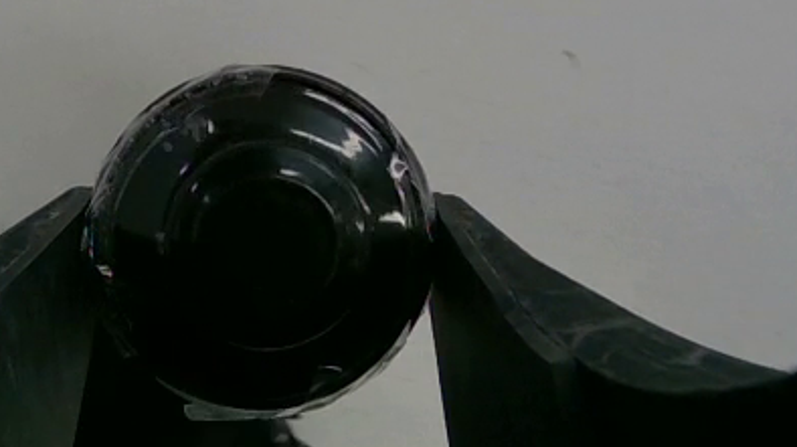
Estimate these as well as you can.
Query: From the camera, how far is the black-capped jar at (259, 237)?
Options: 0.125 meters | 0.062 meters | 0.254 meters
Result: 0.125 meters
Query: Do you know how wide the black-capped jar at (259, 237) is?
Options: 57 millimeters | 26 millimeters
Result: 57 millimeters
